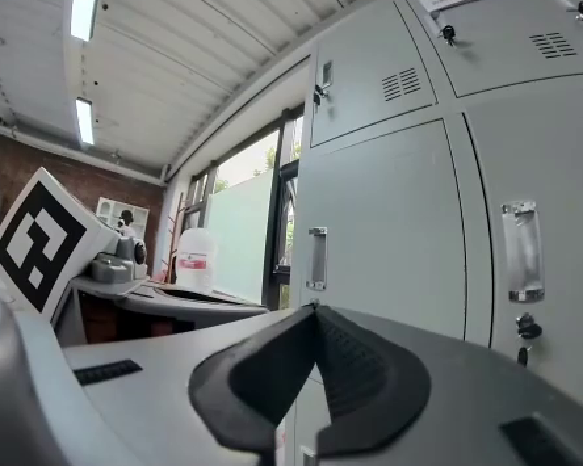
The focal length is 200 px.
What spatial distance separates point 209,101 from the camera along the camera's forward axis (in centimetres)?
200.4

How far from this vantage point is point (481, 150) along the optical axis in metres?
0.170

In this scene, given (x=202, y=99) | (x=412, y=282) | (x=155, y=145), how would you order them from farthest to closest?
(x=155, y=145)
(x=202, y=99)
(x=412, y=282)

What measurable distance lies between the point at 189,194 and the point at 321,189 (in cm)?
385.1

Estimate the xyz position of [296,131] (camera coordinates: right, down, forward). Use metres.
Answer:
(0.029, -0.949, 1.714)

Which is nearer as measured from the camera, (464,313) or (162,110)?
(464,313)

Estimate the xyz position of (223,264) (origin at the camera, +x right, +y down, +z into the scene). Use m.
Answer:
(-0.760, 0.359, 2.208)

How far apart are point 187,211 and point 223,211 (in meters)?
1.490

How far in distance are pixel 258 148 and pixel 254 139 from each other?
6.42 inches

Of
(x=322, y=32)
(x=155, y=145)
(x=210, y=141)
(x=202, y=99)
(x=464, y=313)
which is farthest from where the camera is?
(x=155, y=145)

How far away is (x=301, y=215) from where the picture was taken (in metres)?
0.385

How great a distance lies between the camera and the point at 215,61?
1440mm

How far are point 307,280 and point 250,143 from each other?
2.290m

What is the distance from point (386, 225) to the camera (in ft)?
0.853

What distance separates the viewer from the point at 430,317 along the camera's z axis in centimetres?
20.1

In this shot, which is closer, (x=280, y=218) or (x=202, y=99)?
(x=280, y=218)

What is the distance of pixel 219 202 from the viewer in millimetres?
2551

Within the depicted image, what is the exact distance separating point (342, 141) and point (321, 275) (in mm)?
248

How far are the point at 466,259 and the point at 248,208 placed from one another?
6.398 feet

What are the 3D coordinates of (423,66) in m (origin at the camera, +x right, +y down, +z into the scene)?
(0.224, -0.287, 0.225)

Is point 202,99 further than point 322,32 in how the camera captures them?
Yes

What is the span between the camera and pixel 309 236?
1.189ft

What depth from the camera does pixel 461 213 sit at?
0.188m
